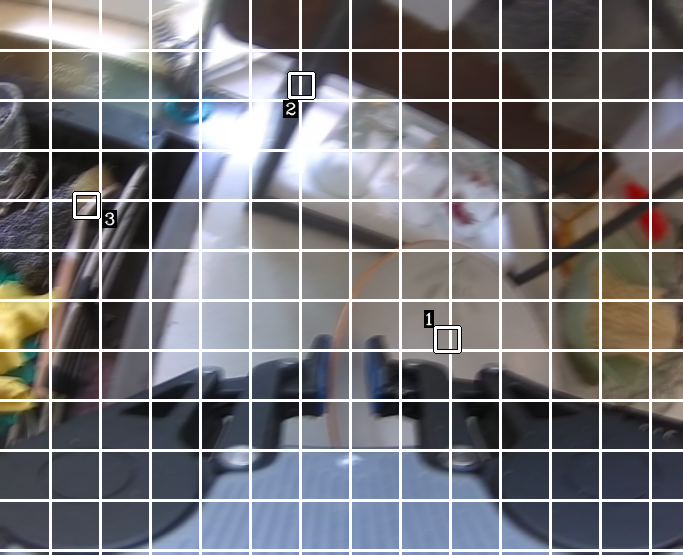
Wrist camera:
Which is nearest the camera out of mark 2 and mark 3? Mark 2.
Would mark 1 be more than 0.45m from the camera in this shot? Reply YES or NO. NO.
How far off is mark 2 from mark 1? 0.169m.
